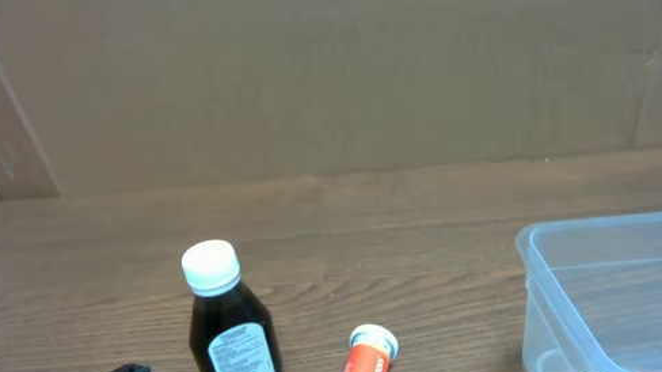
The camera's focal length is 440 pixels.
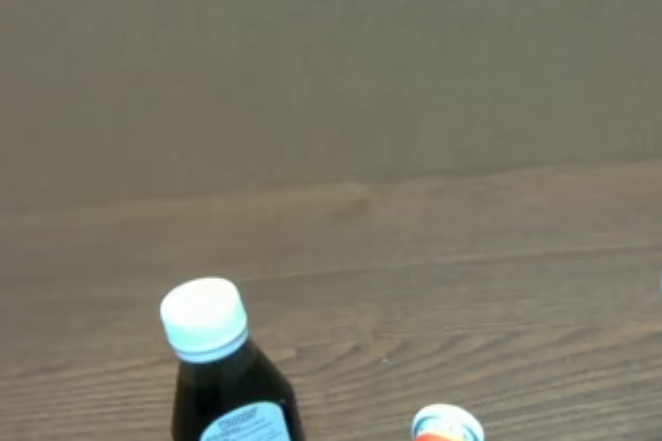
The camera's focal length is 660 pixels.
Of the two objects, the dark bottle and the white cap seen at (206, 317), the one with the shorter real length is the white cap.
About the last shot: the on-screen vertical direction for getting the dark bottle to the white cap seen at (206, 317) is up
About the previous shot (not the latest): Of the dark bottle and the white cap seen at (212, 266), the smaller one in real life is the white cap.
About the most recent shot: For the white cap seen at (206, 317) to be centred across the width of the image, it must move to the right.
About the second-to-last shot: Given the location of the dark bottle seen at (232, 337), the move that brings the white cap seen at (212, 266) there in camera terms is 0.7 cm to the right, 4.4 cm down and 1.5 cm forward.
